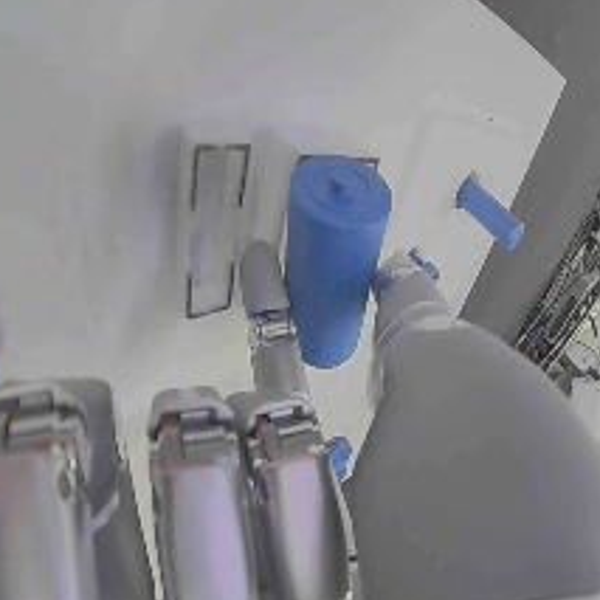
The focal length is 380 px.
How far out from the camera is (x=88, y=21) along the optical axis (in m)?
0.085

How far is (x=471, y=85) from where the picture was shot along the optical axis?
0.179 meters

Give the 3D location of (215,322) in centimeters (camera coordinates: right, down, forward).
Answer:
(-3.7, 0.8, 16.7)

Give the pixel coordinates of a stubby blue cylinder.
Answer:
(330, 254)

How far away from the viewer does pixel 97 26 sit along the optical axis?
87 mm

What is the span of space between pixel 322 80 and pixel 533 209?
0.994ft

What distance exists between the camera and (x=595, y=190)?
0.462 m

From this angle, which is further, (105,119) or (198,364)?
(198,364)

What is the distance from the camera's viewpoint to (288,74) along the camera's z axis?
0.412 feet

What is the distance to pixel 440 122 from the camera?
18.0cm

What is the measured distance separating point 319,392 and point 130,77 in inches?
7.73

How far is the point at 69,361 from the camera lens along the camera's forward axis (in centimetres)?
13.1

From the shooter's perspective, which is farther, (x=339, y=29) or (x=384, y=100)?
(x=384, y=100)

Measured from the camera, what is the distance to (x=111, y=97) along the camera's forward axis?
0.099 metres

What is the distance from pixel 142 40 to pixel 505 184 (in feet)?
0.843

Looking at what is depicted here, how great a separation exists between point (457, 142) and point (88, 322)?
19.3 centimetres

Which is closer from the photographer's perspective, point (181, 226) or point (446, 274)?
point (181, 226)

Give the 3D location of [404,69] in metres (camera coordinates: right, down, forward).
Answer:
(0.042, -0.081, 0.150)
